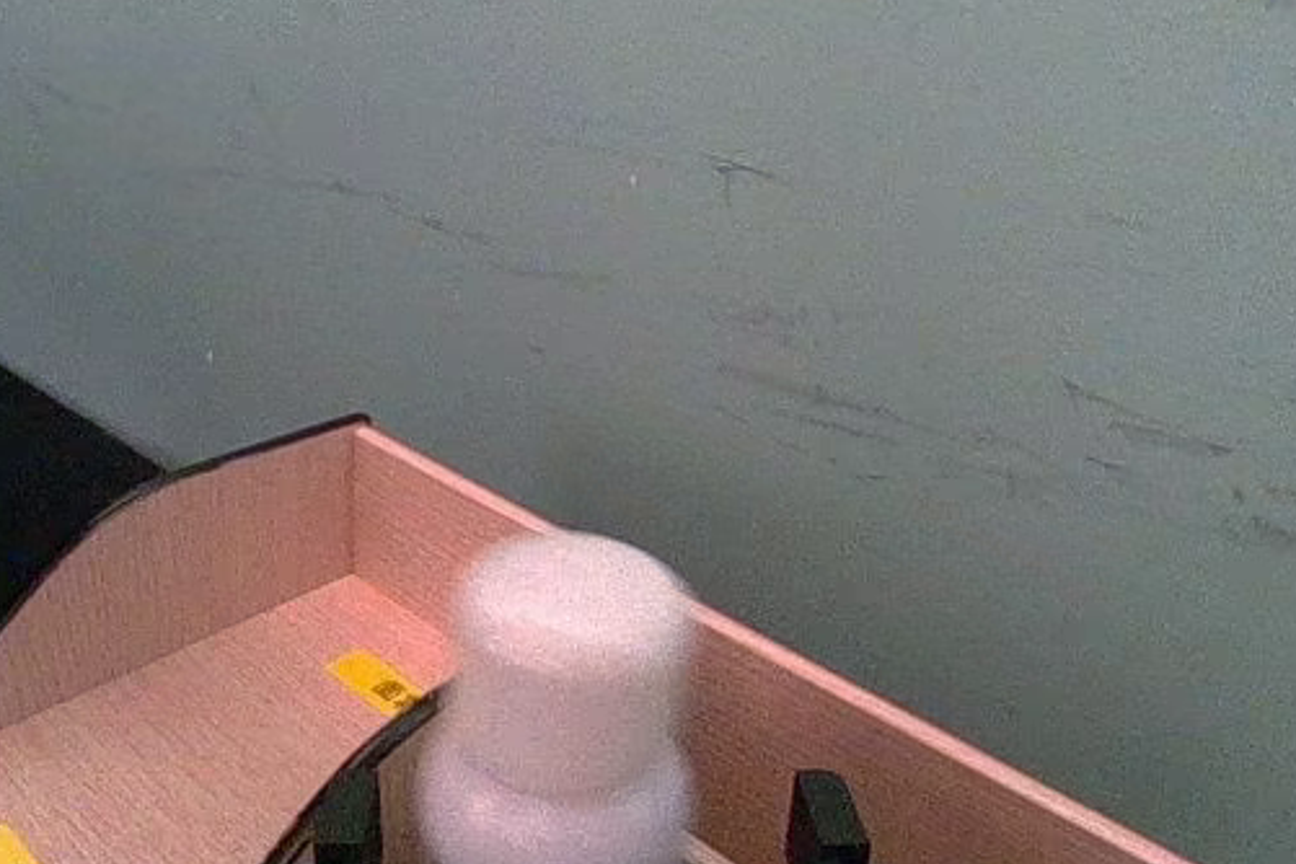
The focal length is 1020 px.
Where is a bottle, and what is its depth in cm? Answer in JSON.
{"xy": [554, 774], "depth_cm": 14.6}
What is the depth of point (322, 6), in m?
0.381
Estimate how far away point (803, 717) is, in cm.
22.9
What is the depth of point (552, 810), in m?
0.148
